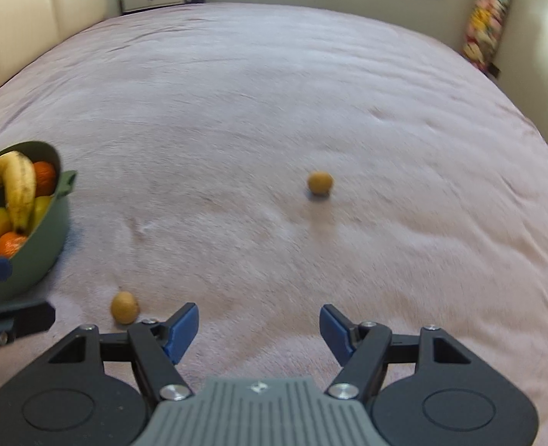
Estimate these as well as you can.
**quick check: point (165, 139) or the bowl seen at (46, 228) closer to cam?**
bowl seen at (46, 228)

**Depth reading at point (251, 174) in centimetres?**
31.8

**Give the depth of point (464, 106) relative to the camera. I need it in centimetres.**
53.7

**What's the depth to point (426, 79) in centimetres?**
60.3

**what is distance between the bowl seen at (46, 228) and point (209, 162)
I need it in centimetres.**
19.7

